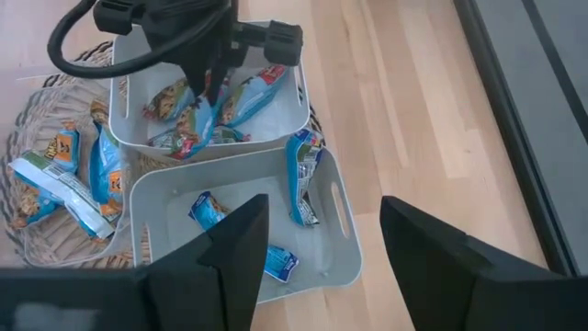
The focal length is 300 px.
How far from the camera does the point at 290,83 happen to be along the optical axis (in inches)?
14.90

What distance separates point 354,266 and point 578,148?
64.58 inches

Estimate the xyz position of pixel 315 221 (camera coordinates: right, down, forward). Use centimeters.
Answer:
(2.6, 6.5, 34.0)

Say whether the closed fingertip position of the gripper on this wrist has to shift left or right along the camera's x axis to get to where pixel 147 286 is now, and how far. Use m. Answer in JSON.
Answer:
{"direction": "left", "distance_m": 0.029}

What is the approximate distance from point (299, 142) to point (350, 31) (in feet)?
0.870

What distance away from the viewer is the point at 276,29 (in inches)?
10.25

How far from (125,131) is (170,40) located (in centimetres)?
13.3

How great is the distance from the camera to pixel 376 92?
1.394ft

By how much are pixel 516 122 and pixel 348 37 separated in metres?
0.271

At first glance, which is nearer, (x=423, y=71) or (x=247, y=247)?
(x=247, y=247)

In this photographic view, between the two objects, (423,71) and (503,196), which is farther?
(423,71)

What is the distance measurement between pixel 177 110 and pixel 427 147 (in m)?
0.330

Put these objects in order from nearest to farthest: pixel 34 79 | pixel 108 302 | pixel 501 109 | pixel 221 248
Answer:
pixel 108 302 → pixel 221 248 → pixel 34 79 → pixel 501 109

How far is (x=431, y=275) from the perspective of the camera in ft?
0.239

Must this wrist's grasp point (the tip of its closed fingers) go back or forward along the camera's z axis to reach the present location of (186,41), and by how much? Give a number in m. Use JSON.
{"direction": "forward", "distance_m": 0.099}

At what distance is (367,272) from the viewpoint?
1.140 ft

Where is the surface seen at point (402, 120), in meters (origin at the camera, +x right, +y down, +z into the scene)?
(0.155, -0.061, 0.415)

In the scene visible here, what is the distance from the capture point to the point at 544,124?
4.418 feet

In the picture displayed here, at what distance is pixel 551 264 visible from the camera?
36.9 centimetres

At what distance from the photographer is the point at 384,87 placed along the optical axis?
0.428 metres

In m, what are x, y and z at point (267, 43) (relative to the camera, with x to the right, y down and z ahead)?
(-0.022, -0.105, 0.257)

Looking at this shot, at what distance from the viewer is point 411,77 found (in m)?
0.438

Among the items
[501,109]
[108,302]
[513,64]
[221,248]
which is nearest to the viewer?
[108,302]

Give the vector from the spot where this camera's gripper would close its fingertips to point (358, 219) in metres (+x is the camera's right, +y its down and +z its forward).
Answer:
(0.071, 0.050, 0.257)

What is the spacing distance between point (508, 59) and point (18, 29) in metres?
1.785

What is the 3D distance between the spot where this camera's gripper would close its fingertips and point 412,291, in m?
0.039

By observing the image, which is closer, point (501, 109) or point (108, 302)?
point (108, 302)
